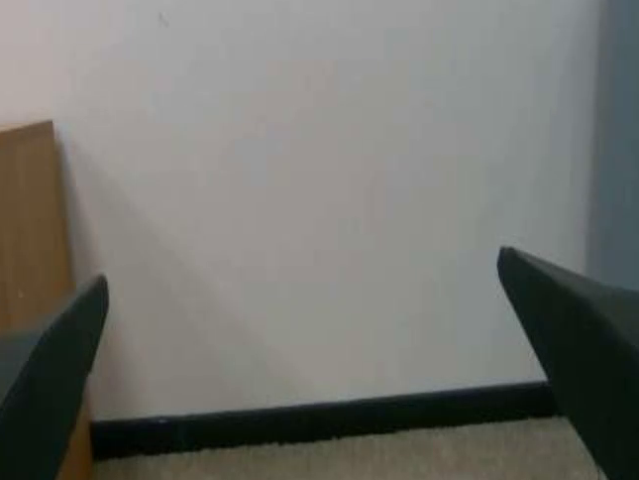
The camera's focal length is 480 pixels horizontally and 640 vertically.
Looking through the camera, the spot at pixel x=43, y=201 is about 62.0 centimeters away.
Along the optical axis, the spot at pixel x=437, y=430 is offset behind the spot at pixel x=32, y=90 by 17.3 centimeters.
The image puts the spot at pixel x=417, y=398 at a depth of 82.2 centimeters.
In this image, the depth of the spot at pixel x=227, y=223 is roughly 73.1 centimeters.
